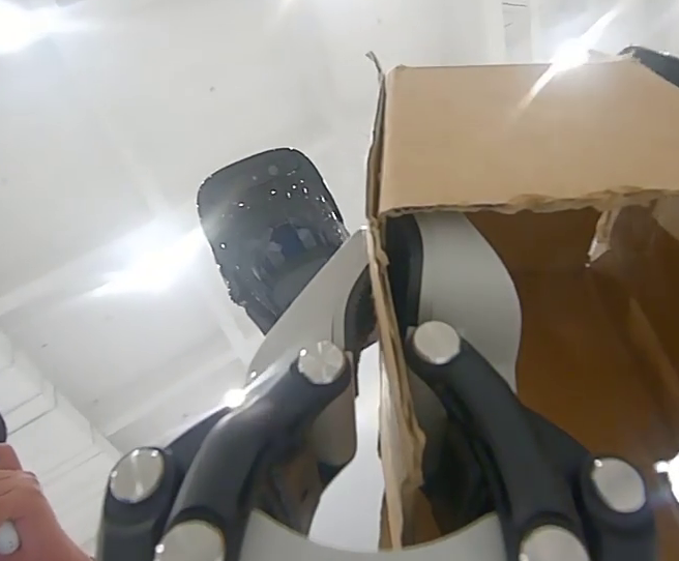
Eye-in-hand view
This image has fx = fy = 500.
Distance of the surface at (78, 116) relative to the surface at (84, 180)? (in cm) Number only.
56.6
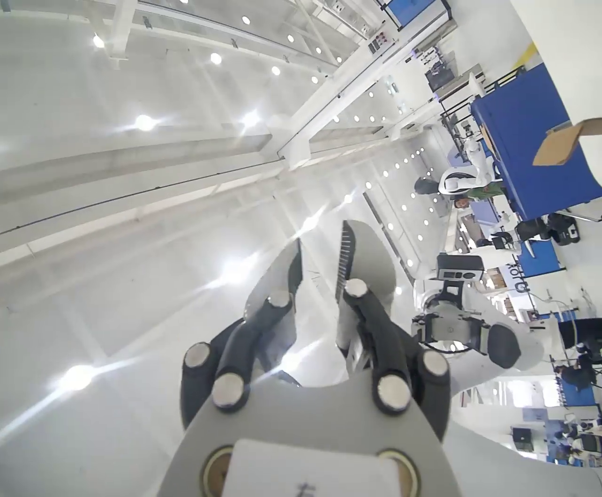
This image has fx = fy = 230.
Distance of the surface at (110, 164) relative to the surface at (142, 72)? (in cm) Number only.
156.0
